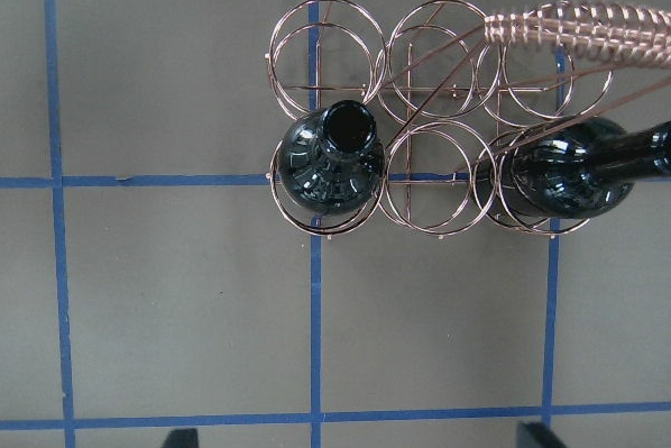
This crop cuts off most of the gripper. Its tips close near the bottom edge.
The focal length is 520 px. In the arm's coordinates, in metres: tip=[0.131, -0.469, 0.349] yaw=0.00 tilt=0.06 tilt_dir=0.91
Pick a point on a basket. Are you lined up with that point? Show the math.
Basket: pixel (438, 53)
Going straight down, the gripper lands at: (316, 287)
Gap right in the picture ≈ 0.119 m
Gap up in the picture ≈ 0.224 m
Picture right, in the arm's axes = (cos(yaw), sin(yaw)) = (cos(0.00), sin(0.00)) = (1.000, 0.000)
Picture up, in the arm's axes = (-sin(yaw), cos(yaw)) = (0.000, 1.000)
Move = gap right × picture right + gap up × picture up = 0.119 × (1.000, 0.000) + 0.224 × (0.000, 1.000) = (0.119, 0.224) m
Target = tip + move = (0.131, -0.469) + (0.119, 0.224) = (0.250, -0.245) m
Length of the move = √(0.119² + 0.224²) = 0.254 m
Lined up (within 0.02 m)? 0.254 ≥ 0.02, so no
